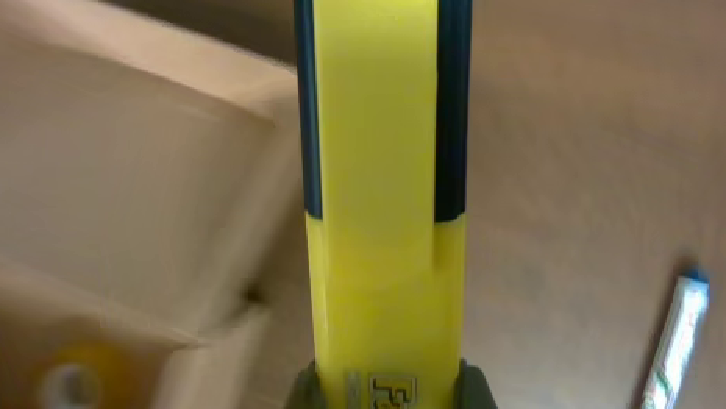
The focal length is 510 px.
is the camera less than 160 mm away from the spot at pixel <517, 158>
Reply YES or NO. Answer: NO.
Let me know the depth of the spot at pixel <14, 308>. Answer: 354 mm.
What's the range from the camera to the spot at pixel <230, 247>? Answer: 260 mm.
